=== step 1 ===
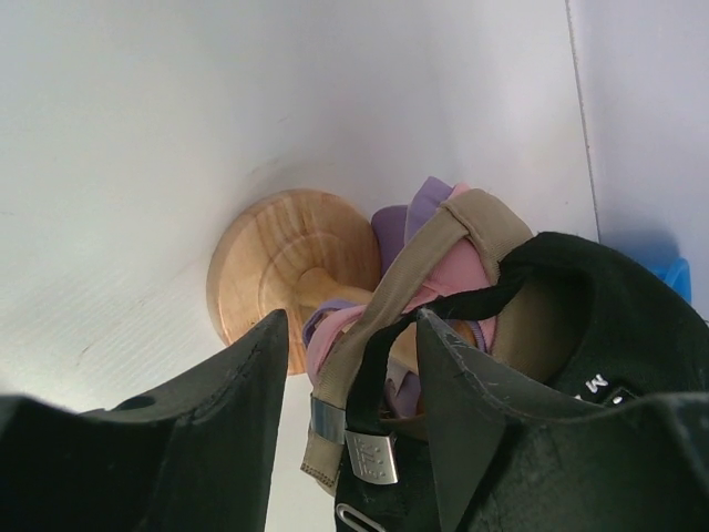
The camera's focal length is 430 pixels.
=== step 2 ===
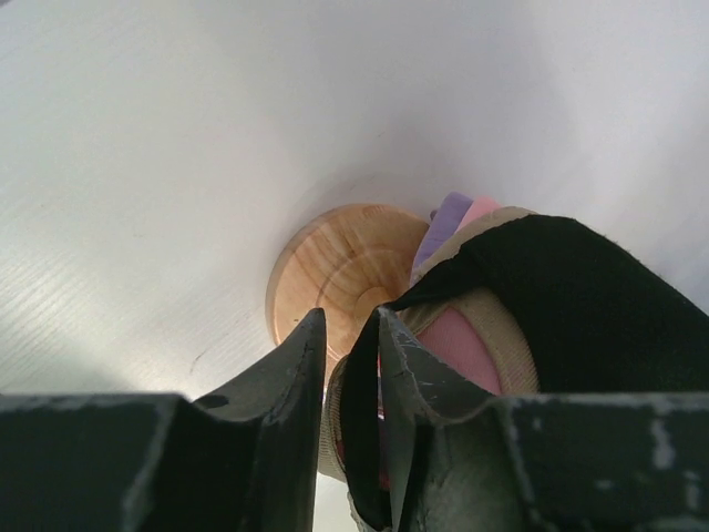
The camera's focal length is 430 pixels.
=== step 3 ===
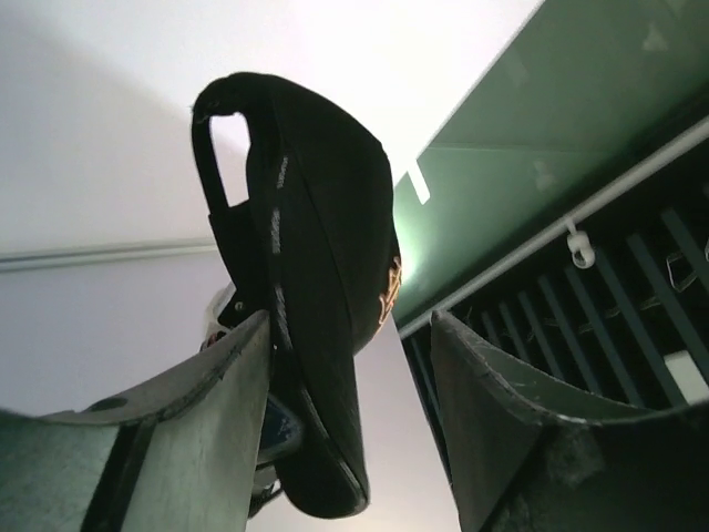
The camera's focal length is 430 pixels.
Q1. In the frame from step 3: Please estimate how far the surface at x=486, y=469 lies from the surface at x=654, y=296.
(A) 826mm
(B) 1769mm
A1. (B)

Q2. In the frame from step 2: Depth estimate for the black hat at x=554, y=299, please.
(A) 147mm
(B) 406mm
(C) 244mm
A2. (A)

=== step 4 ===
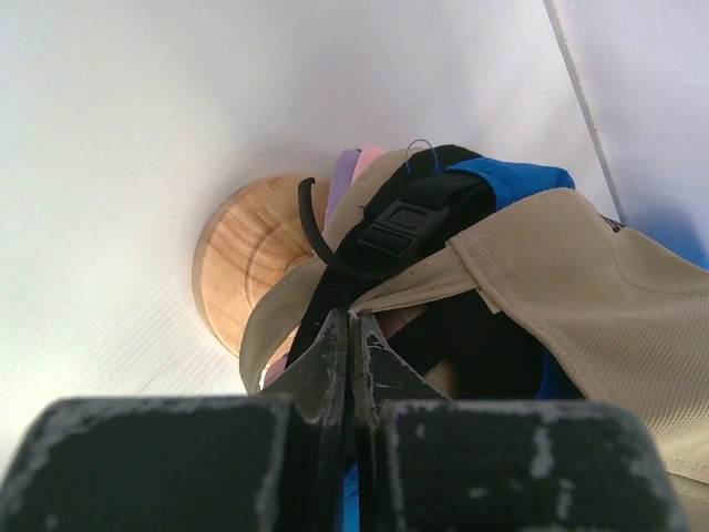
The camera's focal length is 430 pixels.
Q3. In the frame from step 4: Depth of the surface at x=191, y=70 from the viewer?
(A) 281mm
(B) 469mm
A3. (A)

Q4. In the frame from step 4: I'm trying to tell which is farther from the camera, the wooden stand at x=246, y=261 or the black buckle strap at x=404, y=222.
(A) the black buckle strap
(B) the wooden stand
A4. (B)

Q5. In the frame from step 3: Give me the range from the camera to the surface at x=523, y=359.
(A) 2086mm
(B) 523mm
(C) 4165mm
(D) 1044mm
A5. (A)

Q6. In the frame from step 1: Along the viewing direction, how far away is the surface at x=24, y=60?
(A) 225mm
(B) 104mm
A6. (A)

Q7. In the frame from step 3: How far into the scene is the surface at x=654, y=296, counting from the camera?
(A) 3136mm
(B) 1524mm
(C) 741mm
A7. (B)

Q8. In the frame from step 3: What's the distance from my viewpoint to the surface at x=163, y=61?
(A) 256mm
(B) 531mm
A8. (B)

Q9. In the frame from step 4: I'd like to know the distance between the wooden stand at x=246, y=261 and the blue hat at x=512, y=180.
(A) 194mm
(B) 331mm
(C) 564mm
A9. (A)

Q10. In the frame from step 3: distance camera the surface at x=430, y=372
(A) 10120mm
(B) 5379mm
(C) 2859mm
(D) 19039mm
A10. (C)

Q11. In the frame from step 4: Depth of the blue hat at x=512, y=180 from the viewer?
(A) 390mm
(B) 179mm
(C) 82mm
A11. (B)

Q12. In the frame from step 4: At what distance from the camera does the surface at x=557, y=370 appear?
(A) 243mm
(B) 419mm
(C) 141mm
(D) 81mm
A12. (C)

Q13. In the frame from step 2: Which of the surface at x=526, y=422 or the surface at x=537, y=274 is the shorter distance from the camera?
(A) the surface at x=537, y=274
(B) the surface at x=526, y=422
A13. (B)

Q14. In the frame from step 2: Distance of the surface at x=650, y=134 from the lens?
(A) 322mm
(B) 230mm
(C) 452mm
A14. (C)

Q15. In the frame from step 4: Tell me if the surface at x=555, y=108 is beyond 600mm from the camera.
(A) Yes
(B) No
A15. (B)

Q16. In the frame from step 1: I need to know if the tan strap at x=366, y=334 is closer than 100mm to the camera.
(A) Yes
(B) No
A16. (B)

